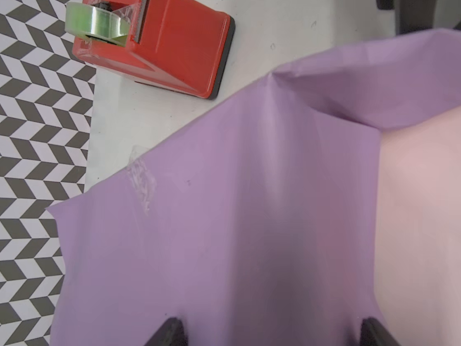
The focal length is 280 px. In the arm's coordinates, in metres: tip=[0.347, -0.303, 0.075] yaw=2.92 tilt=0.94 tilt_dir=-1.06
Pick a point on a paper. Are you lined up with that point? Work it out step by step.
Paper: at (227, 224)
Spot straight below the gripper: (255, 323)
Error right in the picture ≈ 0.002 m
Error up in the picture ≈ 0.030 m
Picture right, in the arm's axes = (cos(yaw), sin(yaw)) = (cos(2.92), sin(2.92)) = (-0.976, 0.220)
Picture up, in the arm's axes = (-sin(yaw), cos(yaw)) = (-0.220, -0.976)
Move = error right × picture right + error up × picture up = 0.002 × (-0.976, 0.220) + 0.030 × (-0.220, -0.976) = (-0.009, -0.029) m
Target = tip + move = (0.347, -0.303) + (-0.009, -0.029) = (0.338, -0.332) m
Distance to move = √((-0.009)² + (-0.029)²) = 0.030 m
Lined up (within 0.02 m)? 0.030 ≥ 0.02, so no
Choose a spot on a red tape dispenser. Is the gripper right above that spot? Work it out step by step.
Red tape dispenser: at (166, 34)
Spot straight below the gripper: (255, 323)
Error right in the picture ≈ -0.094 m
Error up in the picture ≈ 0.149 m
Picture right, in the arm's axes = (cos(yaw), sin(yaw)) = (cos(2.92), sin(2.92)) = (-0.976, 0.220)
Picture up, in the arm's axes = (-sin(yaw), cos(yaw)) = (-0.220, -0.976)
Move = error right × picture right + error up × picture up = -0.094 × (-0.976, 0.220) + 0.149 × (-0.220, -0.976) = (0.059, -0.166) m
Target = tip + move = (0.347, -0.303) + (0.059, -0.166) = (0.406, -0.469) m
Distance to move = √(0.059² + (-0.166)²) = 0.176 m
Lined up (within 0.02 m)? 0.176 ≥ 0.02, so no
